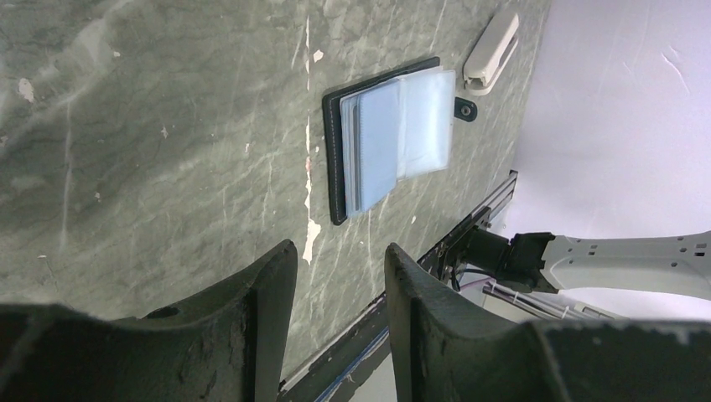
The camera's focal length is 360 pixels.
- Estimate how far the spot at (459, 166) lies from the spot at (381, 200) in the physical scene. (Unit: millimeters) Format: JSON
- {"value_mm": 196}
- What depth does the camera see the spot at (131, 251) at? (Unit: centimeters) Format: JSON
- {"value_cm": 16.8}
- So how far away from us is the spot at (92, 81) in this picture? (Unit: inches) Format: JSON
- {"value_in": 5.3}
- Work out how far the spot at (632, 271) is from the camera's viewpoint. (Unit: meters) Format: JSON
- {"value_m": 0.407}
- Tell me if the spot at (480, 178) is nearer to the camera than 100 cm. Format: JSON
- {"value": true}
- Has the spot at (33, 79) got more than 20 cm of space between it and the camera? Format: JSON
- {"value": false}
